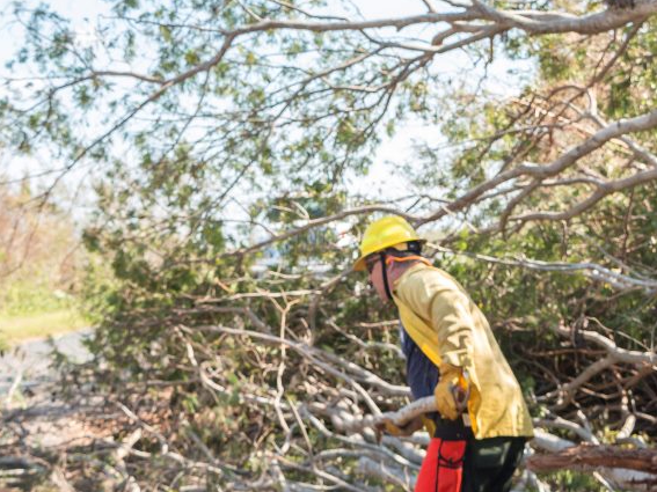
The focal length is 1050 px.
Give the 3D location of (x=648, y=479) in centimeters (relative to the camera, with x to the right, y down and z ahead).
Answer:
(149, 109, 491)

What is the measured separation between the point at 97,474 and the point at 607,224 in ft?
14.2

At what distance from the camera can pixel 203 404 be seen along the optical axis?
24.8 feet

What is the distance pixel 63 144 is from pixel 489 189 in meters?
3.04

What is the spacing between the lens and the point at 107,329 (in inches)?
314

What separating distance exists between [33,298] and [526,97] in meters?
13.3

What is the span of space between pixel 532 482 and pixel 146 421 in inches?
127

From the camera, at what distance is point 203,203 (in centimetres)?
785

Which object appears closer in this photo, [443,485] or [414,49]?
[443,485]

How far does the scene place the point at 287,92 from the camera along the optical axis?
7838 mm

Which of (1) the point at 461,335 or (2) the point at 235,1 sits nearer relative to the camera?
(1) the point at 461,335

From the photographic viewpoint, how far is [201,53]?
7.46 m

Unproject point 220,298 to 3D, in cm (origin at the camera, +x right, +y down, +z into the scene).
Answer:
(-80, 39, 781)

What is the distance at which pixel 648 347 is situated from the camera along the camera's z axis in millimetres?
7518

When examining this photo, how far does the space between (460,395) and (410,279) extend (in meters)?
0.61

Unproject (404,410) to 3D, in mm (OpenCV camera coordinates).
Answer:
(419, 902, 5761)

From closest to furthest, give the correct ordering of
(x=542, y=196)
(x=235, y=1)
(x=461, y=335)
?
(x=461, y=335)
(x=235, y=1)
(x=542, y=196)

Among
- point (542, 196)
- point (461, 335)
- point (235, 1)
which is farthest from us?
point (542, 196)

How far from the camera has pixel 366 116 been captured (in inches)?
320

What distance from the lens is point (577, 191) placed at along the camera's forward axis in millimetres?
8644

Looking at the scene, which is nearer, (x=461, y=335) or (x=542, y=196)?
(x=461, y=335)

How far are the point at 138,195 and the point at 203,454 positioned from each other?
207cm

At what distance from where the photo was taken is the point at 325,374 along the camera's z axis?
8052 millimetres
